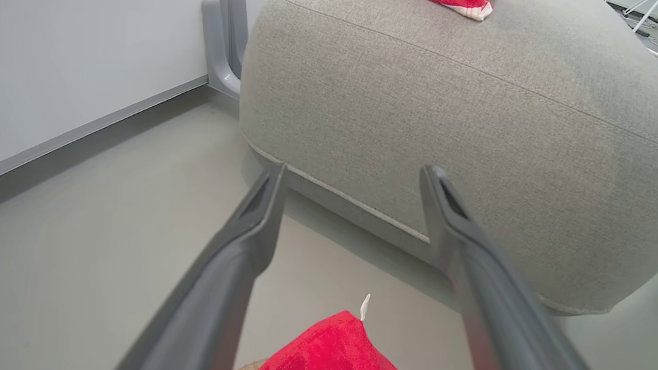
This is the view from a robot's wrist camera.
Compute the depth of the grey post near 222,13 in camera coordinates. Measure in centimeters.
Roughly 62.1 centimeters.
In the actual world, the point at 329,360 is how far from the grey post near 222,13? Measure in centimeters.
Roughly 62.6 centimeters.
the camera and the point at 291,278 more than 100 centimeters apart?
No.
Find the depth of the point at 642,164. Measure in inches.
Roughly 10.9 inches.
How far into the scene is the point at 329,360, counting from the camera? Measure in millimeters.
Roughly 257 millimeters.
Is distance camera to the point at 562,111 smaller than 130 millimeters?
No.
